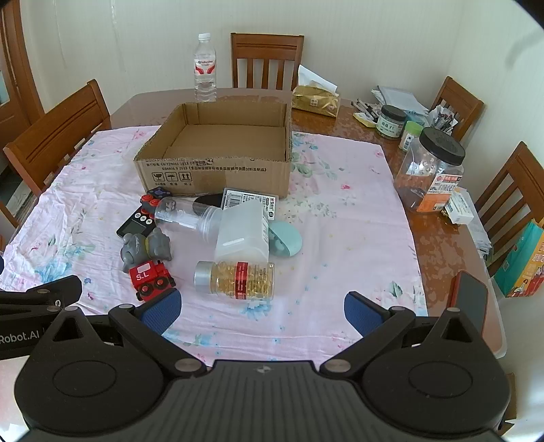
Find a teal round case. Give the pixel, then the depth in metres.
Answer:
(287, 240), 0.340 metres

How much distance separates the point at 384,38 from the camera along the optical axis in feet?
3.20

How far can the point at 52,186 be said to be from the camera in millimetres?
427

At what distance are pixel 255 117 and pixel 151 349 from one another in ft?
1.84

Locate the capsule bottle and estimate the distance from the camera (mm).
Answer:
(236,281), 276 mm

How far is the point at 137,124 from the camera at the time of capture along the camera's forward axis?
0.59 m

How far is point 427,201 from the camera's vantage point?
387mm

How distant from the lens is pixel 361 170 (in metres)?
0.48

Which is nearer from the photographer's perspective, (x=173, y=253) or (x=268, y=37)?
(x=173, y=253)

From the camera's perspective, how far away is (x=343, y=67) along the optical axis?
1163 millimetres

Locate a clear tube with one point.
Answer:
(187, 213)

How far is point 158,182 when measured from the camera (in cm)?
39.0

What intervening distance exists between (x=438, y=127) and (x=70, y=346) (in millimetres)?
651

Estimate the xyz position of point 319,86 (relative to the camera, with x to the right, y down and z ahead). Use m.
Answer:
(0.152, -0.398, 0.592)

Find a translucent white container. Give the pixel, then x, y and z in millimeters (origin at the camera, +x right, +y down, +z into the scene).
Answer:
(243, 235), at (-24, 2, 307)

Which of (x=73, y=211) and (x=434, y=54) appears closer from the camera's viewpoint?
(x=73, y=211)

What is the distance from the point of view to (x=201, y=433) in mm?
34

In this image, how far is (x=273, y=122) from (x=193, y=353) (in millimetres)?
497

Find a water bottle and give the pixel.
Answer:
(205, 70)

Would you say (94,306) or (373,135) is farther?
(373,135)

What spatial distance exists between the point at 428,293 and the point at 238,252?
0.28 metres

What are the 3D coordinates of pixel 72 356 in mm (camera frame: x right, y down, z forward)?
(-52, 33, 48)
